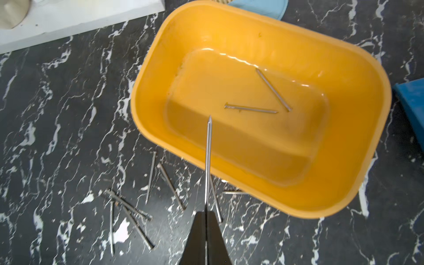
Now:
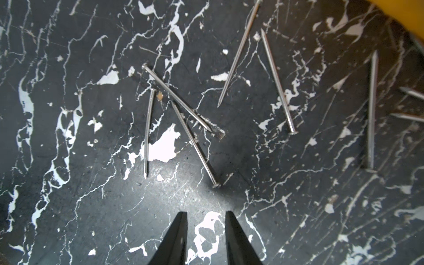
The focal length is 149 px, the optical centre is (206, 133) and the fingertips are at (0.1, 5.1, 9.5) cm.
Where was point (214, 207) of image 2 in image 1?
[153, 264]
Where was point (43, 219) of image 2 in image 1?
out of view
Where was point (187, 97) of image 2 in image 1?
[130, 201]
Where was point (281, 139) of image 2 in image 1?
[180, 214]
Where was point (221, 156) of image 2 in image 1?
[152, 231]
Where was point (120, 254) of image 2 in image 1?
out of view
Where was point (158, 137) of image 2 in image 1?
[118, 228]
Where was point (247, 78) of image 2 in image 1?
[158, 186]
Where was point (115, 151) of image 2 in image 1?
[94, 242]
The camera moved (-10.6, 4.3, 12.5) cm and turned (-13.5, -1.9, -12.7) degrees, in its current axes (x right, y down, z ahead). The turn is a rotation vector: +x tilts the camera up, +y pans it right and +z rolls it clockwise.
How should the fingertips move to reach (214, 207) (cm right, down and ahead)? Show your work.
Same point in image 1: (153, 264)
Lens distortion: small
Without the rotation = (153, 264) rotated by (13.5, 1.9, 12.7) degrees = (146, 199)
Disparity in x = 146 - 214 = -68 px
Pixels from centre = 146 - 206 = -60 px
Depth = (focal length · move right - pixels from centre · move ahead) / disparity = (149 · (-10.6) - (-60) · 12.5) / (-68) = (-1579.4 - (-750)) / (-68) = -829.4 / (-68) = 12.2 cm
Right of the camera ≈ 0.7 cm
Down from the camera ≈ 5.6 cm
From the fingertips = (right, down, depth) - fingertips = (0.7, 5.6, 12.2) - (0.1, 5.1, 9.5) = (0.6, 0.5, 2.7) cm
Between the fingers? no
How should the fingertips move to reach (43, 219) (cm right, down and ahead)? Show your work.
Same point in image 1: out of view, so can't triangulate
Depth by eye ≈ 16.0 cm
Right of the camera ≈ -17.5 cm
Down from the camera ≈ 8.6 cm
From the fingertips = (right, down, depth) - fingertips = (-17.5, 8.6, 16.0) - (0.1, 5.1, 9.5) = (-17.6, 3.5, 6.5) cm
Between the fingers? no
